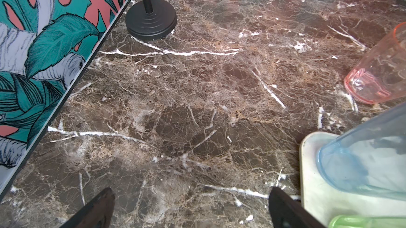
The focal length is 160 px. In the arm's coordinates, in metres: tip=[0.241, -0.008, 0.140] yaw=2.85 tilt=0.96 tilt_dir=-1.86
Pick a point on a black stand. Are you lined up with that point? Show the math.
Black stand: at (150, 17)
Going straight down, the gripper lands at: (189, 196)
Error right in the image ≈ -0.079 m
Error up in the image ≈ 0.313 m
Image right, in the arm's axes = (cos(yaw), sin(yaw)) = (cos(2.85), sin(2.85)) = (-0.958, 0.287)
Image up, in the arm's axes = (-sin(yaw), cos(yaw)) = (-0.287, -0.958)
Move = error right × image right + error up × image up = -0.079 × (-0.958, 0.287) + 0.313 × (-0.287, -0.958) = (-0.014, -0.323) m
Target = tip + move = (0.241, -0.008) + (-0.014, -0.323) = (0.227, -0.331) m
Length of the move = √((-0.014)² + (-0.323)²) = 0.323 m
Lined up (within 0.02 m)? 0.323 ≥ 0.02, so no
